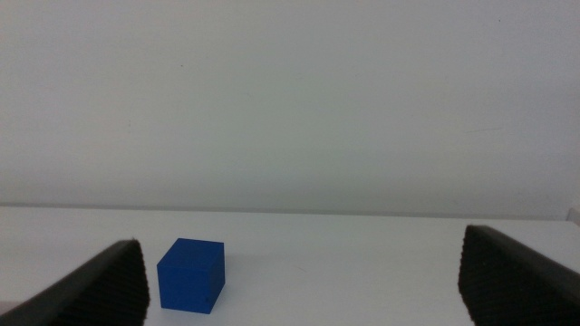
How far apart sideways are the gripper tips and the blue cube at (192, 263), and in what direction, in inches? left 4.0 inches
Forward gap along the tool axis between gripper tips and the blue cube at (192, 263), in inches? 9.7 inches
